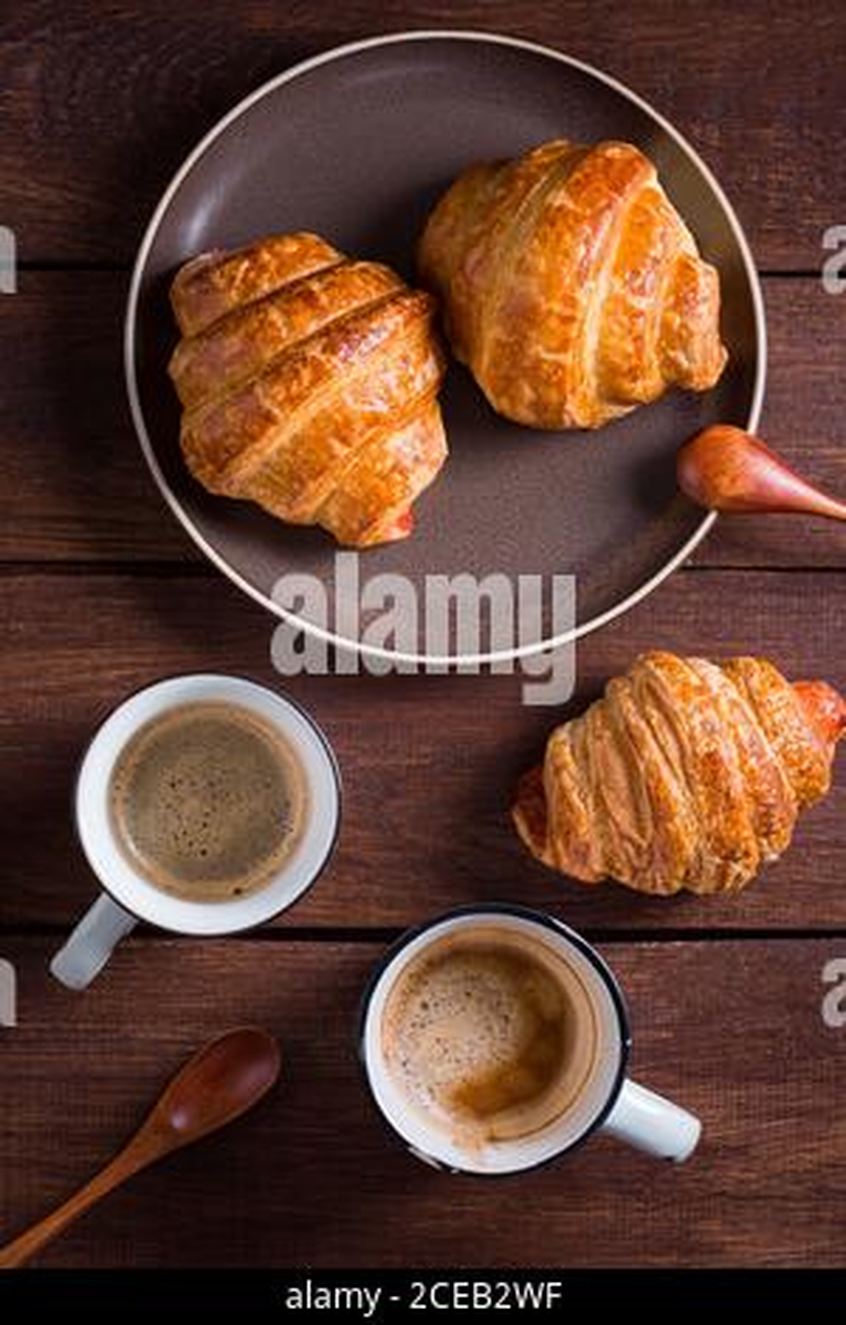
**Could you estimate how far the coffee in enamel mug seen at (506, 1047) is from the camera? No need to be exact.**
84 centimetres

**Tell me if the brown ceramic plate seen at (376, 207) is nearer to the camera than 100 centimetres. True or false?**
true

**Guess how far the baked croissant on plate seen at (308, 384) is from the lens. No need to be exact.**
78 centimetres

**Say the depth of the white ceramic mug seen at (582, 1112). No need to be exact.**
81 centimetres

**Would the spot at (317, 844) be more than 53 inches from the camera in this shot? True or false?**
false

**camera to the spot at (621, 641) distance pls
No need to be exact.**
85 centimetres

